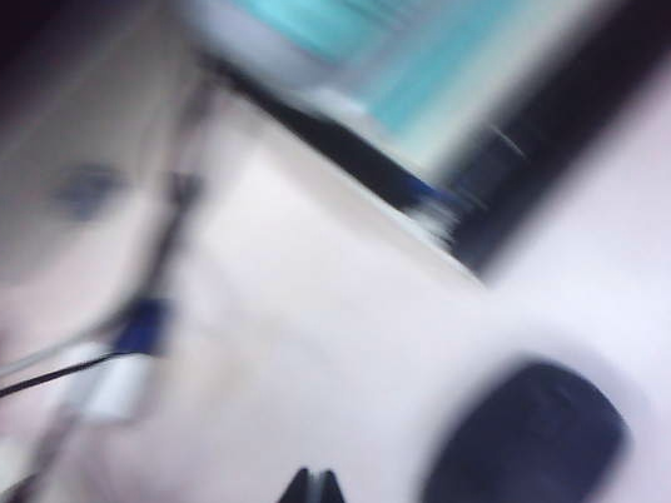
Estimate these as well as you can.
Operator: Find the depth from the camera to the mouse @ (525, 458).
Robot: roughly 22.2 centimetres
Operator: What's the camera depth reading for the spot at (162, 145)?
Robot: roughly 42.0 centimetres
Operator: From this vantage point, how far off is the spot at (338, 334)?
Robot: roughly 31.2 centimetres
